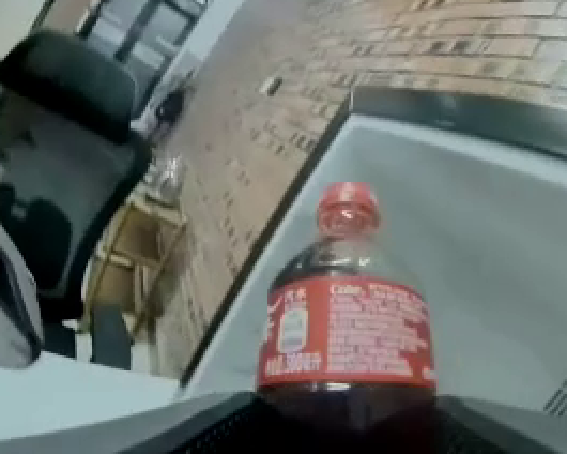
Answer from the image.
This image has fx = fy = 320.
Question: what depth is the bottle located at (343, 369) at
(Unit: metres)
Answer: 0.095 metres

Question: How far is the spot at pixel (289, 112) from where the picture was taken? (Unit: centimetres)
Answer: 124.3 centimetres

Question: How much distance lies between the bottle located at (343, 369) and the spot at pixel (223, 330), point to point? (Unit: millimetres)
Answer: 156 millimetres

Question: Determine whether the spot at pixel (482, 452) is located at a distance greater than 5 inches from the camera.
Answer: No

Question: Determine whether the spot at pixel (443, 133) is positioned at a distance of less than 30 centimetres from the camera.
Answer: Yes

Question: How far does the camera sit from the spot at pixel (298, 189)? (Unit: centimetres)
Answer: 22.0 centimetres

